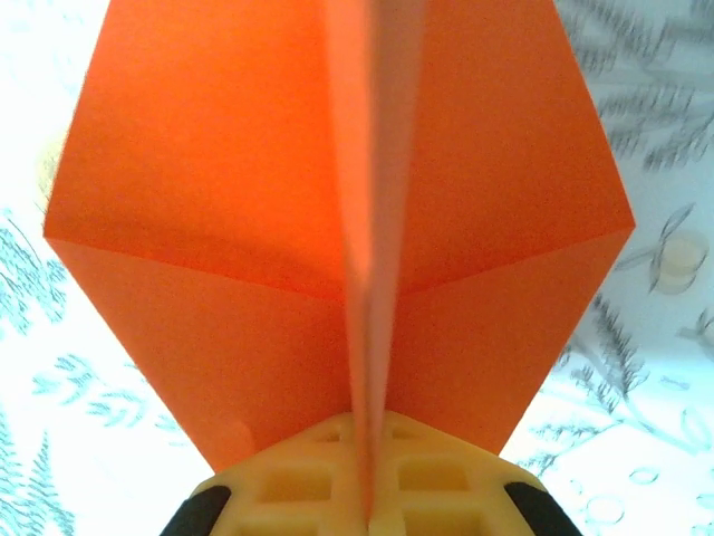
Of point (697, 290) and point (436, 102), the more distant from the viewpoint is point (697, 290).
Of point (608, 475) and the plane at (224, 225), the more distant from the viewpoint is point (608, 475).
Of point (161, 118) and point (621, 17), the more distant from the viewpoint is point (621, 17).
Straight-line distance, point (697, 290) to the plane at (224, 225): 10.5 centimetres.
